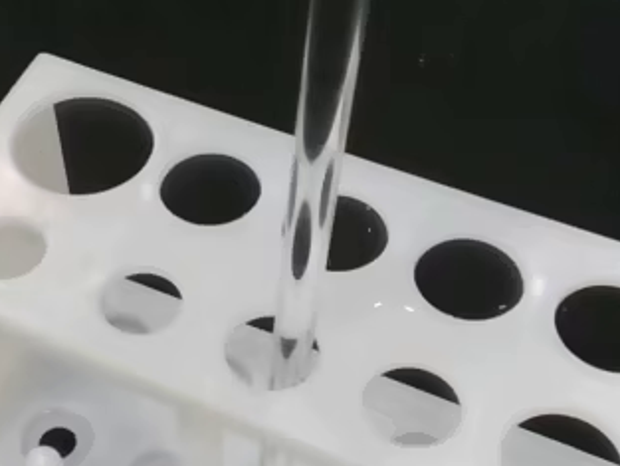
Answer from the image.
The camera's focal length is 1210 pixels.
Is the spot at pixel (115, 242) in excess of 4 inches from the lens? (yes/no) yes
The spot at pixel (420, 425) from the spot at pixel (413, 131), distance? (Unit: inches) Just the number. 4.4
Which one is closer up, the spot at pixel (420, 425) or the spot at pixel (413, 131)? spot at pixel (420, 425)
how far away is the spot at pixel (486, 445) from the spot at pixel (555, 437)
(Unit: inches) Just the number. 4.4
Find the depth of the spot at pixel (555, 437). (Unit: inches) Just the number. 12.9
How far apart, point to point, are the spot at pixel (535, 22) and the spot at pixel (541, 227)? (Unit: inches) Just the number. 7.4
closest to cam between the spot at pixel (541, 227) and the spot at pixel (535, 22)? spot at pixel (541, 227)
